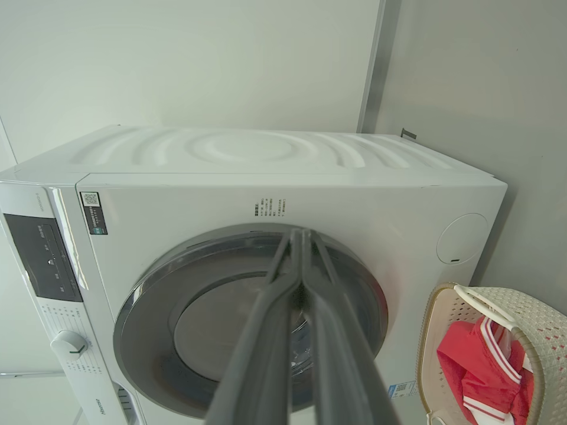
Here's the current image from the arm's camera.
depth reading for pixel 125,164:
457 millimetres
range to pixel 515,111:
522 millimetres
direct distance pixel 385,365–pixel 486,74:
633 millimetres
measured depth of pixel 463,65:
646 millimetres
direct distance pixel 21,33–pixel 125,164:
675 millimetres
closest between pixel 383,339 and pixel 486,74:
Pixel 383,339
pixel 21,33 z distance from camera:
773 millimetres
